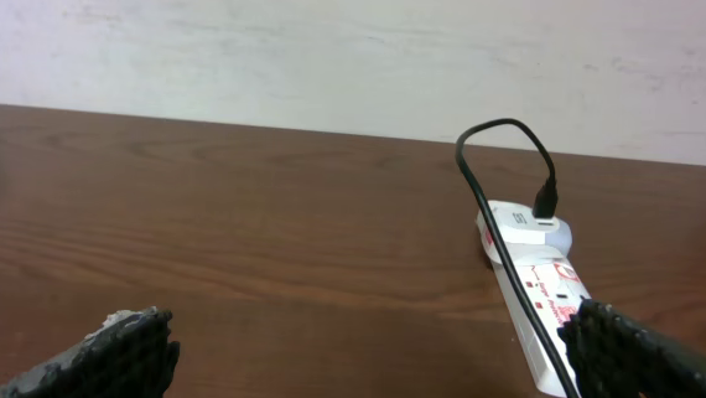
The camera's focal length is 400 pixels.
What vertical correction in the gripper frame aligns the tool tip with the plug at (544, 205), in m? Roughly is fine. down 0.09 meters
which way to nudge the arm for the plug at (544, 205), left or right right
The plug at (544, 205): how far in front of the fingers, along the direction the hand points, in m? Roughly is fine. 0.26 meters
